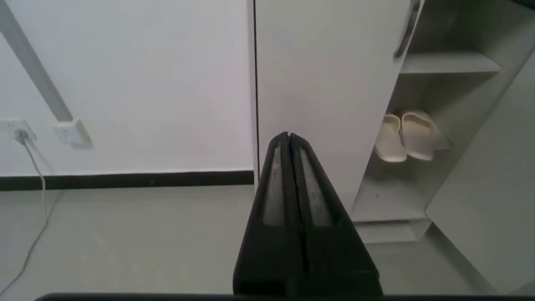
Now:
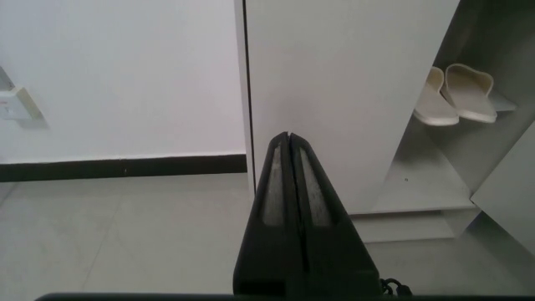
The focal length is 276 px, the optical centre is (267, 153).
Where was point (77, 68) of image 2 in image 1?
[122, 106]
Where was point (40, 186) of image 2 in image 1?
[82, 194]
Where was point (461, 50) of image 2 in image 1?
[420, 96]
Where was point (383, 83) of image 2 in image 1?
[348, 137]
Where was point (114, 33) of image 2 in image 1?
[153, 82]
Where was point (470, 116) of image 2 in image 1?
[414, 156]
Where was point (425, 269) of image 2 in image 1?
[390, 265]
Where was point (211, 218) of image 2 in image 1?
[223, 222]
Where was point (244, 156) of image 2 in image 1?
[251, 171]
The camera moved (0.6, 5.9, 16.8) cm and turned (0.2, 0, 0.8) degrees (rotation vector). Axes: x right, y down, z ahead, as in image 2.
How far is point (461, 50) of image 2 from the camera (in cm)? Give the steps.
In image 1: (420, 96)
Lens distortion: small
With the camera's turn undone = (420, 96) rotated by (-0.2, 0, -0.8) degrees = (419, 95)
Disparity in y = 95 - 50 = 45 px
Pixels from centre = 95 - 153 = -58 px
Depth = (focal length * move down - pixels from centre * move ahead) / disparity = (276 * 5.9 - (-58) * 16.8) / 45 = (1628.4 - (-974.4)) / 45 = 2602.8 / 45 = 57.8 cm
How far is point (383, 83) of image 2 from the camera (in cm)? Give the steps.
In image 1: (348, 137)
Lens distortion: small
With the camera's turn undone = (348, 137) rotated by (-0.2, 0, -0.8) degrees = (348, 137)
Disparity in y = 137 - 83 = 54 px
Pixels from centre = 137 - 153 = -16 px
Depth = (focal length * move down - pixels from centre * move ahead) / disparity = (276 * 5.9 - (-16) * 16.8) / 54 = (1628.4 - (-268.8)) / 54 = 1897.2 / 54 = 35.1 cm
